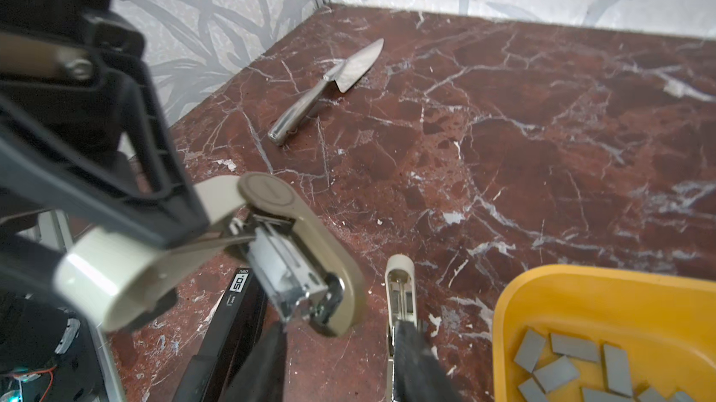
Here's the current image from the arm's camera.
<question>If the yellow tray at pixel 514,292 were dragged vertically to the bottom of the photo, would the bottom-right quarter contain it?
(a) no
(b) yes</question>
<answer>(b)</answer>
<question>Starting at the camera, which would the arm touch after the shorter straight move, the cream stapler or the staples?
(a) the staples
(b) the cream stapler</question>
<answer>(b)</answer>
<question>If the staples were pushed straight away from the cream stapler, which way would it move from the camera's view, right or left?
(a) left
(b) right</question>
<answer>(b)</answer>
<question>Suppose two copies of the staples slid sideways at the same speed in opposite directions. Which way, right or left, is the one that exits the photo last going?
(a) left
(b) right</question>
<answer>(a)</answer>
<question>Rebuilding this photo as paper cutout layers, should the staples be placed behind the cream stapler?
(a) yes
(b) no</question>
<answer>(a)</answer>
